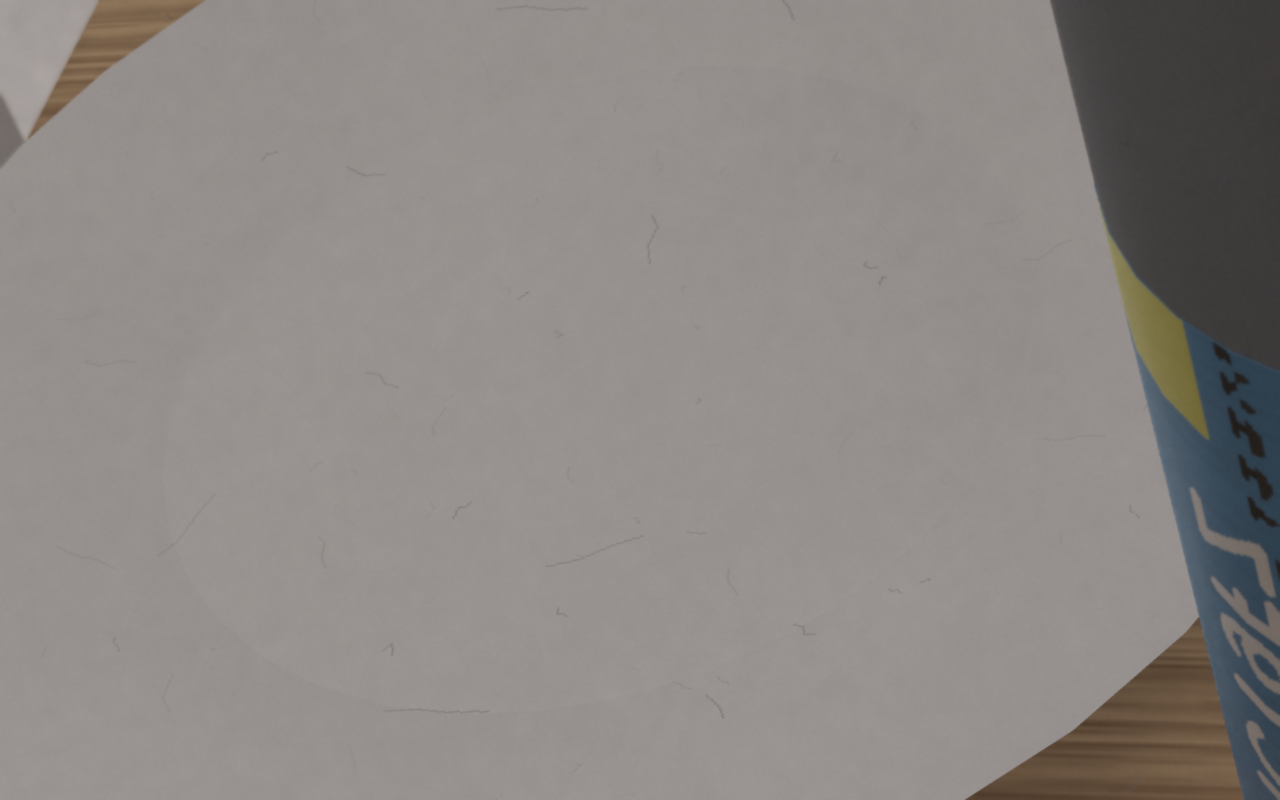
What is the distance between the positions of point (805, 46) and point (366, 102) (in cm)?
8.1

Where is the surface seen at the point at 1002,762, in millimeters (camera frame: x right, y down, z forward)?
(50, 50, 519)

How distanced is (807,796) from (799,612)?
0.04 meters

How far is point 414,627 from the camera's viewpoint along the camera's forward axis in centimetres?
58.5

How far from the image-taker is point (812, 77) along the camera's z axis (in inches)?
25.78

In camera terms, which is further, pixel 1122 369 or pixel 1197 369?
pixel 1122 369

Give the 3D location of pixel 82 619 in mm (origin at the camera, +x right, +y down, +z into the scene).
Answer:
(-89, 35, 597)

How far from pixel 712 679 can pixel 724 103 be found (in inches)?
5.31

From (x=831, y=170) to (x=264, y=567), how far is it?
0.12 metres

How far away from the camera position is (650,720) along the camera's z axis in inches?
21.80

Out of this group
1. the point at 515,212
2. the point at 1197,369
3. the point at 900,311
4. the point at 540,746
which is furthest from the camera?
the point at 515,212

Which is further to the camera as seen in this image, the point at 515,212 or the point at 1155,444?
the point at 515,212

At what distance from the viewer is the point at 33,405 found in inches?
25.08

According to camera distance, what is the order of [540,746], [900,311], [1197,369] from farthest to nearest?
[900,311] > [540,746] > [1197,369]

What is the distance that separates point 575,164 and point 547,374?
52 mm

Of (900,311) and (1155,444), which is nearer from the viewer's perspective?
(1155,444)

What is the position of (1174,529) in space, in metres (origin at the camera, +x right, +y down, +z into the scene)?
(0.077, 0.019, 0.544)

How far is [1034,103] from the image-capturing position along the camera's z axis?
628 mm

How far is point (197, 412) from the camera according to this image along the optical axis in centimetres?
63.5

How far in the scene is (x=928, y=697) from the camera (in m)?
0.54

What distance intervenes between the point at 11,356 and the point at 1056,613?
0.20 m

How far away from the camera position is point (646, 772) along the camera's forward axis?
0.54 m

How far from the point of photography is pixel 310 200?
66.6 cm
